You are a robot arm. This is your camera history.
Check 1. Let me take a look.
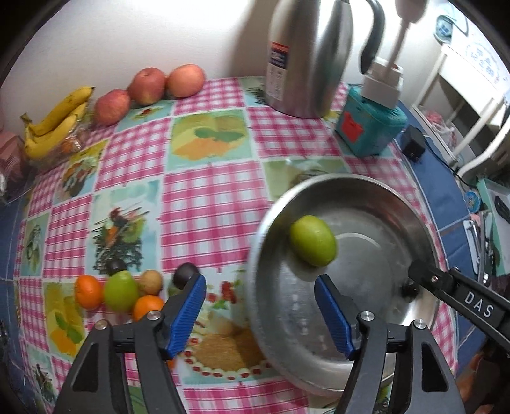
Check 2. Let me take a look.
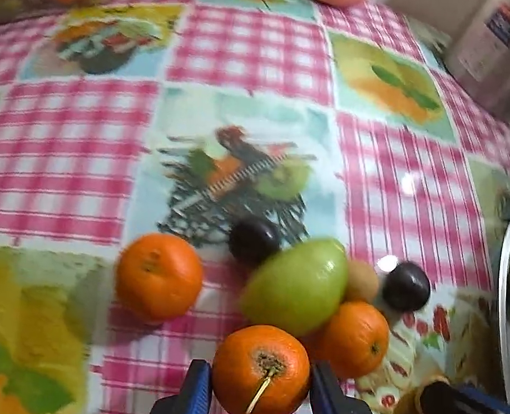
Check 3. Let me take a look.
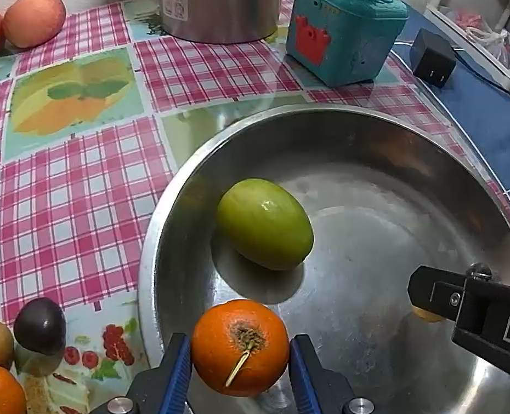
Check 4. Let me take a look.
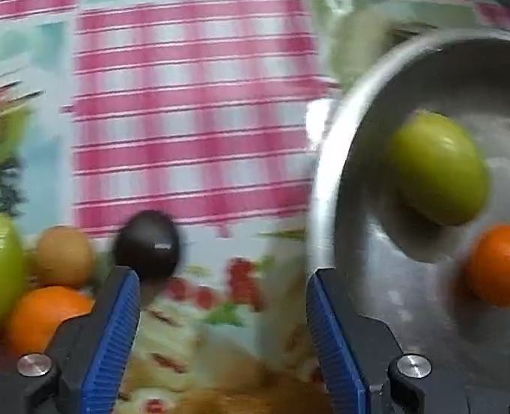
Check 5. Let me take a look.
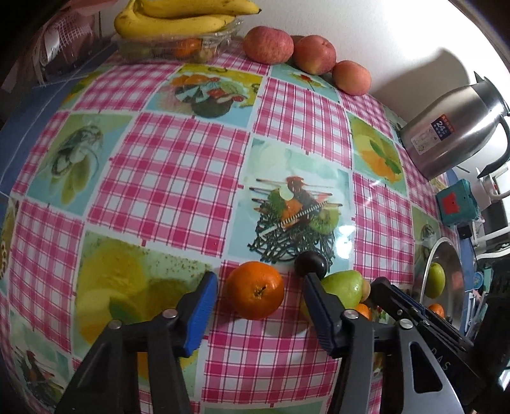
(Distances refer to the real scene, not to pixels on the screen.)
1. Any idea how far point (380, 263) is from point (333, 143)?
15.0 cm
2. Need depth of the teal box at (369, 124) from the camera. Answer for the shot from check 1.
19.9 cm
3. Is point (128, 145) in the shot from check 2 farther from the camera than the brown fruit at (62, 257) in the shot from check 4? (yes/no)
Yes
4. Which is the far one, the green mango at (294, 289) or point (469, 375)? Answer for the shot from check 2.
Point (469, 375)
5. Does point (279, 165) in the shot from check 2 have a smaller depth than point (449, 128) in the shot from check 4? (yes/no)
No
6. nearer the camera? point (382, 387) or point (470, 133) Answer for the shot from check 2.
Point (382, 387)
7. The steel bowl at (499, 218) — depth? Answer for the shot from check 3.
18.9 cm
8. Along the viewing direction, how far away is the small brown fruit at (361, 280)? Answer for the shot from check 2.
16.0 cm
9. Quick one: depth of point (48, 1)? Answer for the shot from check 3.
26.5 cm
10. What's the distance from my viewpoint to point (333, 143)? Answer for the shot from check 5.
21.0 cm
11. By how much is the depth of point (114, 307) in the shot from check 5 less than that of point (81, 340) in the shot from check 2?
3.0 cm
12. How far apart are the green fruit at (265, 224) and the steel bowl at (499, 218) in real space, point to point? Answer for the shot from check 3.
16.8 cm
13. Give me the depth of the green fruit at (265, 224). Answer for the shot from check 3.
15.7 cm
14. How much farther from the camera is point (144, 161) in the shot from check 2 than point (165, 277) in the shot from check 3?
5.0 cm
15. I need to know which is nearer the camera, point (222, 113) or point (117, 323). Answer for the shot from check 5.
Point (117, 323)
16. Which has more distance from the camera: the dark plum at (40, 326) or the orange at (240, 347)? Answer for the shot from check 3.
The dark plum
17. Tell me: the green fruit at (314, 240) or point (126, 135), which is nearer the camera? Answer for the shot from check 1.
The green fruit at (314, 240)
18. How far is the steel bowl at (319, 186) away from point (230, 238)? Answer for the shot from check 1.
10.7 cm
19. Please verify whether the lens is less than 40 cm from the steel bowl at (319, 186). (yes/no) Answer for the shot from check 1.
Yes
